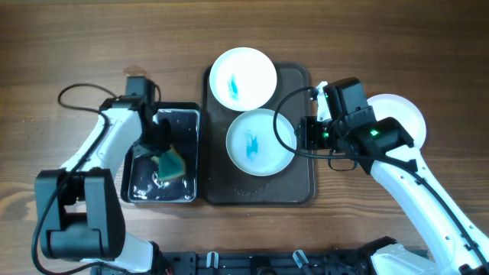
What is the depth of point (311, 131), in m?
0.683
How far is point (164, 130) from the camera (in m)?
0.807
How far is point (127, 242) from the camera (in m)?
0.580
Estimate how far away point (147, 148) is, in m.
0.782
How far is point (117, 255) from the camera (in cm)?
47.2
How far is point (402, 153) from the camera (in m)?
0.498
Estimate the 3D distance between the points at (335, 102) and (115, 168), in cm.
36.9
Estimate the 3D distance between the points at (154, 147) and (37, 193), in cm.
35.4
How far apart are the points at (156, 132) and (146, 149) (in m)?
0.062
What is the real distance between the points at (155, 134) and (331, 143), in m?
0.369
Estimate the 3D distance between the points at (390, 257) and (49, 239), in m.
0.555
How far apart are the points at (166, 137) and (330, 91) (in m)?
0.394
